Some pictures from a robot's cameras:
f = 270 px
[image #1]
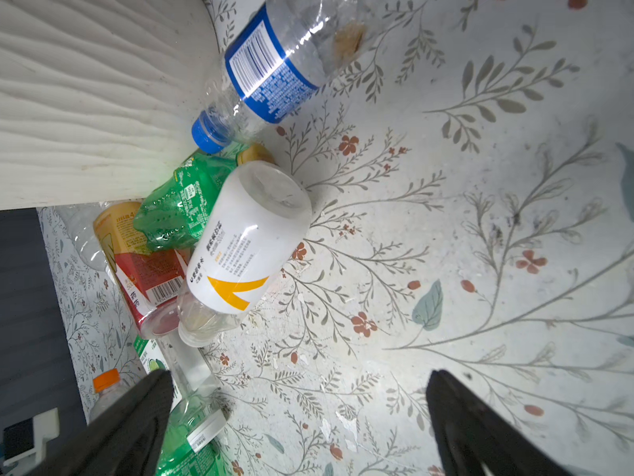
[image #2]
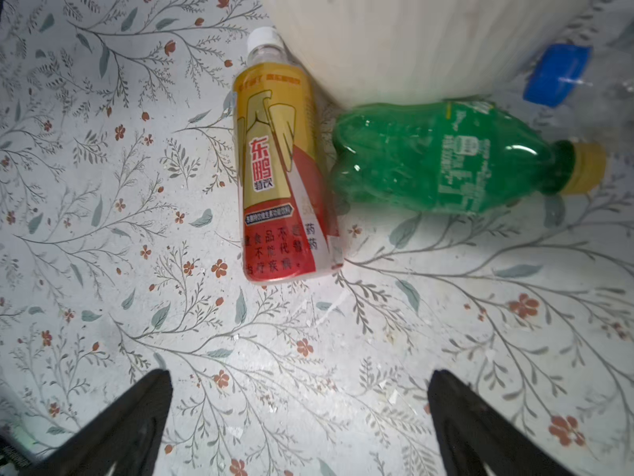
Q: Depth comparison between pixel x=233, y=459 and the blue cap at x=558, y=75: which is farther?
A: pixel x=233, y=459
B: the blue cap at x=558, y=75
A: A
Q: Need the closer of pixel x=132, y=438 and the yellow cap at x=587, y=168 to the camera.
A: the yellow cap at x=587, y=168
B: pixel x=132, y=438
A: B
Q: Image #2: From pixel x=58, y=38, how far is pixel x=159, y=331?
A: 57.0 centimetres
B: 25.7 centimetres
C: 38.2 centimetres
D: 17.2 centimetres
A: C
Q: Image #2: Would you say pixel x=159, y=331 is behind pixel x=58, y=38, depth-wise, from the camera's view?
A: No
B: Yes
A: A
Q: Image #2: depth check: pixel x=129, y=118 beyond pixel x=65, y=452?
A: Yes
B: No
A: A
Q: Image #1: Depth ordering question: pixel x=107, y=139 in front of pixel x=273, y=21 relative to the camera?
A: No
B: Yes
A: A
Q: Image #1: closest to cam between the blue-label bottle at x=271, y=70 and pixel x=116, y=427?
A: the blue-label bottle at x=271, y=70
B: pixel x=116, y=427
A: B
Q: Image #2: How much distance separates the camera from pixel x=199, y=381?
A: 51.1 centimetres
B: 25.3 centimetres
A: B
